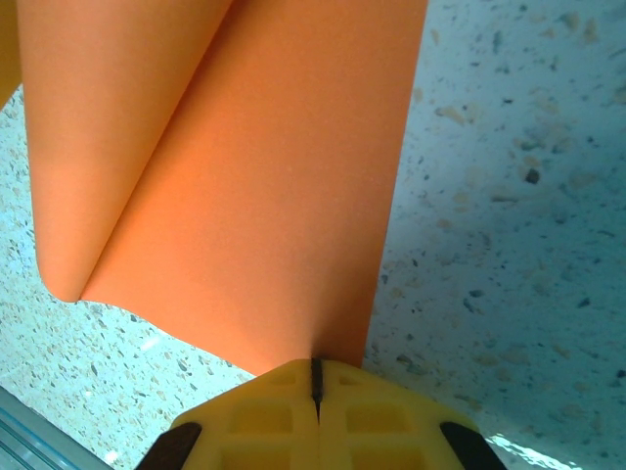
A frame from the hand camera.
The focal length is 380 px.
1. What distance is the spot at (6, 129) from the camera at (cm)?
About 12.4 cm.
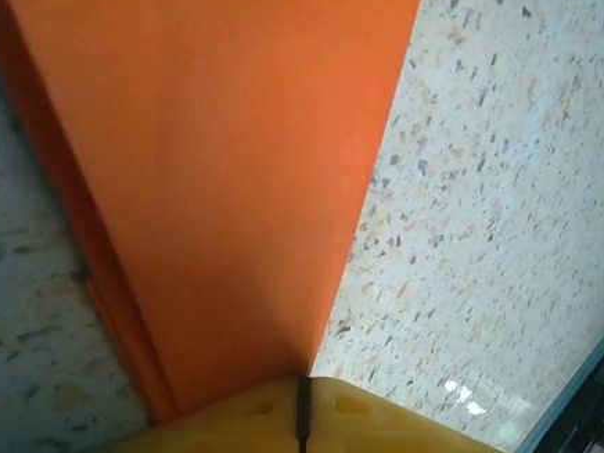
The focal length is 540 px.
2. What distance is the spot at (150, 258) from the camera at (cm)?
About 6.0 cm.
